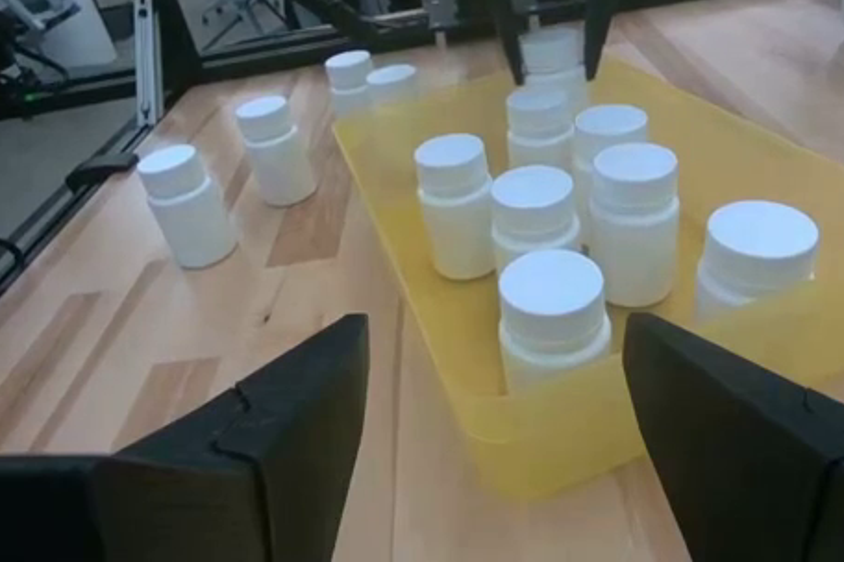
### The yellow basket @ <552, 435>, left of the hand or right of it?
right

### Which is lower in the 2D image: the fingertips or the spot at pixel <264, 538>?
the spot at pixel <264, 538>

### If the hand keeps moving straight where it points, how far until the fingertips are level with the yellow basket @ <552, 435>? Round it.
6 cm

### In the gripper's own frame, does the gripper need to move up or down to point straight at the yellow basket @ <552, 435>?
down

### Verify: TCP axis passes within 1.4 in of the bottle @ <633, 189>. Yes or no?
no

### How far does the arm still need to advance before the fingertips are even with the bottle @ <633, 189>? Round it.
15 cm

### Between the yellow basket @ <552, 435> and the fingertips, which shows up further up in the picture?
the fingertips

